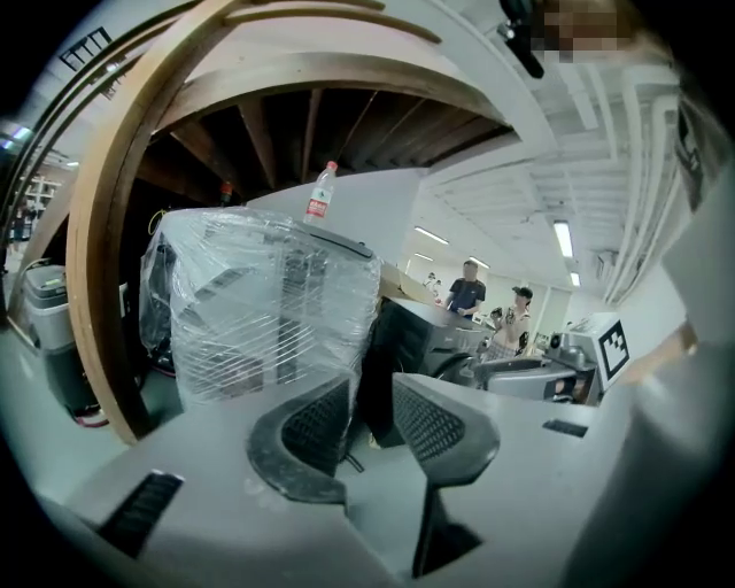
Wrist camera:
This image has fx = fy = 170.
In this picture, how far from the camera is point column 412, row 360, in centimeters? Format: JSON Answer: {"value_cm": 77.8}
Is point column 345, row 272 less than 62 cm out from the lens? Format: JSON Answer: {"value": true}
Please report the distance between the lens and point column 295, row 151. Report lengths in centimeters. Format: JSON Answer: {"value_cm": 88.6}
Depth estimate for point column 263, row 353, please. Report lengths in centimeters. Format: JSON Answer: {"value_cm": 39.1}
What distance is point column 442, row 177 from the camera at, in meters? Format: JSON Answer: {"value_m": 1.805}
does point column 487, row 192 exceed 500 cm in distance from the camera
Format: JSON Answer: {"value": false}
